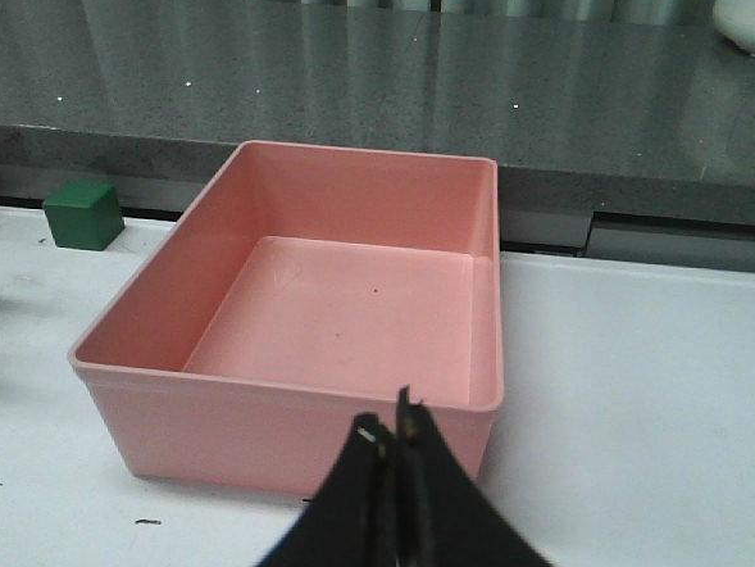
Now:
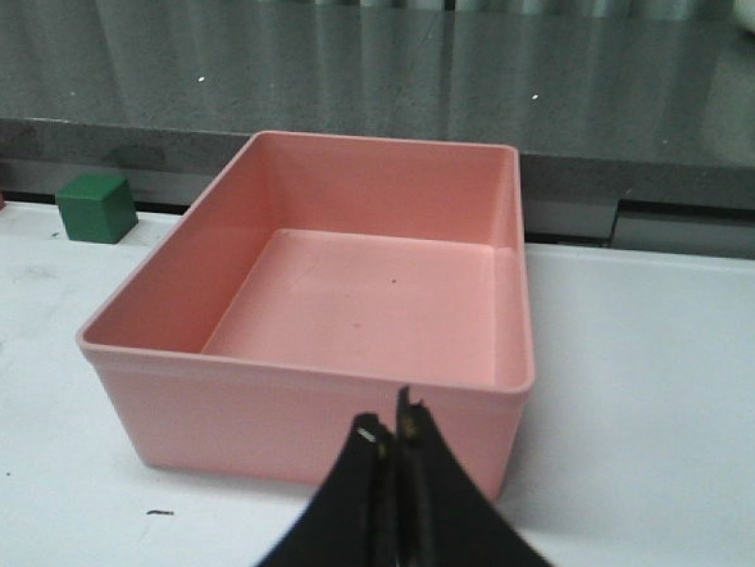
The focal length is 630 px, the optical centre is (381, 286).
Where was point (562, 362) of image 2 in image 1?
[535, 372]
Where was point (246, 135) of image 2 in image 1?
[233, 144]
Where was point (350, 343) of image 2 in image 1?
[332, 352]
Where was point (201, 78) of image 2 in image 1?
[188, 83]
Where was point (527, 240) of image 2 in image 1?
[504, 250]
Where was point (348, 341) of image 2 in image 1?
[330, 351]
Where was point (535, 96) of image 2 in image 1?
[515, 106]
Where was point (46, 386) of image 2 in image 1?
[36, 396]
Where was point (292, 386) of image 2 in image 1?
[275, 405]
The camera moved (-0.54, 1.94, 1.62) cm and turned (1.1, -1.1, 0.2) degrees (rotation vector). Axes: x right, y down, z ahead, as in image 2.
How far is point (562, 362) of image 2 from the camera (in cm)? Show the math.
Same point in image 1: (535, 372)
Lens distortion: small
With the camera's turn undone = (535, 372) rotated by (-1.1, 1.1, -0.2) degrees = (549, 384)
Shift in y = 384 − 362 = 22 px
Pixels from centre = 384 − 286 = 98 px
Depth = (focal length × move down − pixels from centre × move ahead) / shift = (630 × 1.94 − 98 × 1.62) / 22 = (1222.2 − 158.76) / 22 = 1063.44 / 22 = 48.3 cm
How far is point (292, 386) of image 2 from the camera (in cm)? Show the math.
Same point in image 1: (275, 405)
Lens distortion: small
With the camera's turn undone = (275, 405) rotated by (-1.1, 1.1, -0.2) degrees = (287, 418)
Shift in y = 418 − 386 = 32 px
Pixels from centre = 418 − 286 = 132 px
Depth = (focal length × move down − pixels from centre × move ahead) / shift = (630 × 1.94 − 132 × 1.62) / 32 = (1222.2 − 213.84) / 32 = 1008.36 / 32 = 31.5 cm
